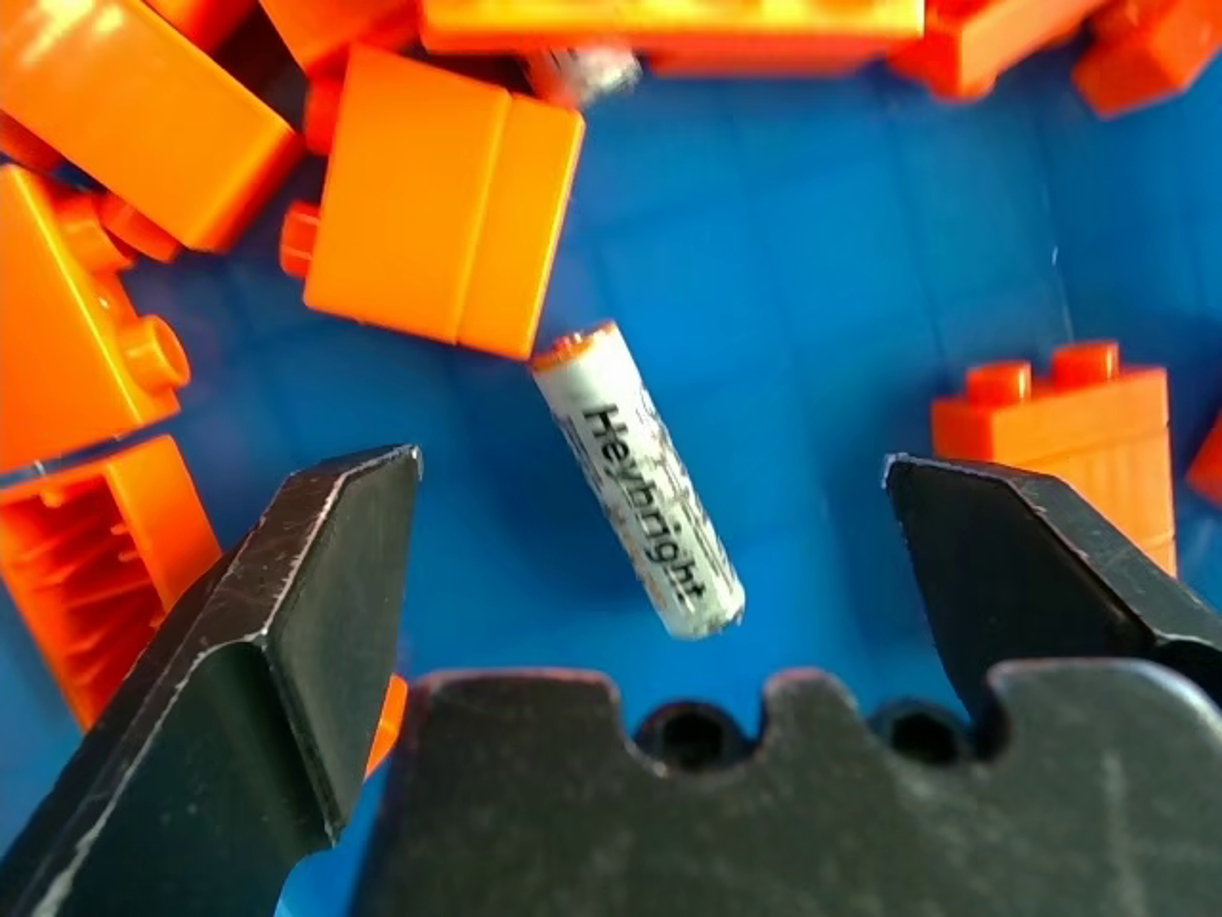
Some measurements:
Prompt: Hey, how wide's the orange brick at (440, 201)?
[A] 7.9 cm [B] 4.9 cm [C] 3.0 cm
Response: C

Prompt: How much length does the battery at (638, 478) have?
[A] 17.6 cm [B] 5.1 cm [C] 9.5 cm
Response: B

Prompt: Any idea how wide the battery at (638, 478) is?
Response: 1.4 cm

Prompt: Kindly provide the distance between the battery at (638, 478) and the orange brick at (440, 201).
[A] 0.6 cm [B] 1.2 cm [C] 2.3 cm [D] 4.6 cm
Response: D

